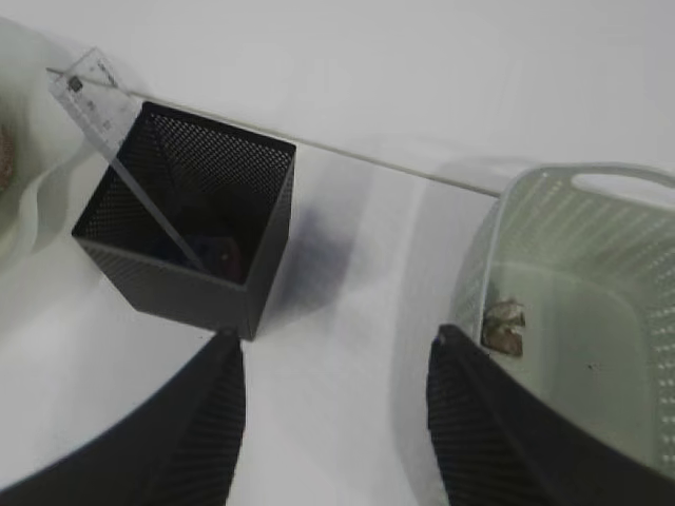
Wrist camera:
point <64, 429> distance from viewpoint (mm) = 271
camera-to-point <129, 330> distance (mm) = 296
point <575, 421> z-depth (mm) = 303
